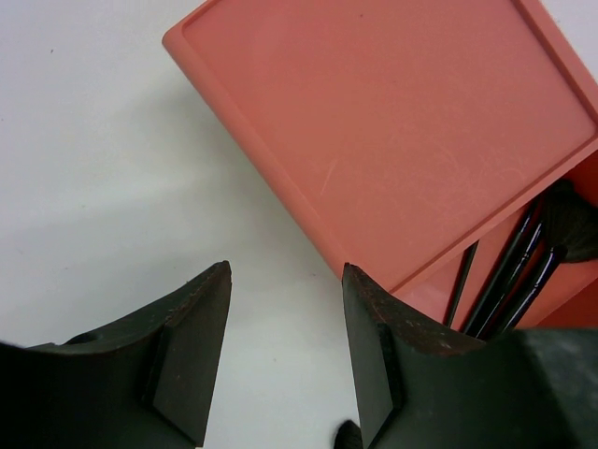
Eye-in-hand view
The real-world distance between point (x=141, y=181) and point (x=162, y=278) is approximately 9.5 cm.
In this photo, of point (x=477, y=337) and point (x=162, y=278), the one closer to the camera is point (x=477, y=337).
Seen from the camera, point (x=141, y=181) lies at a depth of 34.9 cm.
